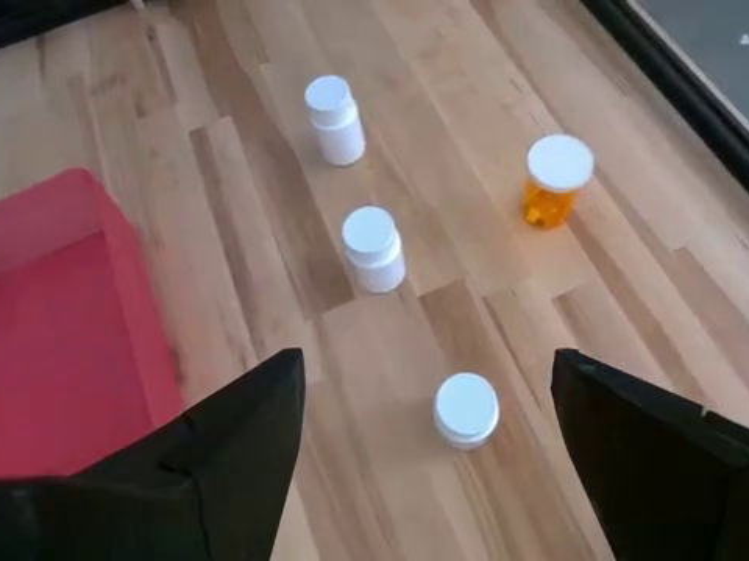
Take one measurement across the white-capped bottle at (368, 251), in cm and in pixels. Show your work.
Real size: about 3.7 cm
Opposite edges: (348, 258), (400, 241)
Apparent size = sqrt((400 - 348)^2 + (258 - 241)^2) = 55 px
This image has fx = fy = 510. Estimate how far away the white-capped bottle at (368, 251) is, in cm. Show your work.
Depth = focal length * real size / apparent size = 510 * 3.7 / 55 = 34.3 cm
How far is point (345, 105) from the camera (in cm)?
39.4
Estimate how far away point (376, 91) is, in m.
0.481
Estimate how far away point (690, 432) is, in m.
0.069
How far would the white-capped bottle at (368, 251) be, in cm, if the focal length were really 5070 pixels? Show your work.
Depth = focal length * real size / apparent size = 5070 * 3.7 / 55 = 341.1 cm
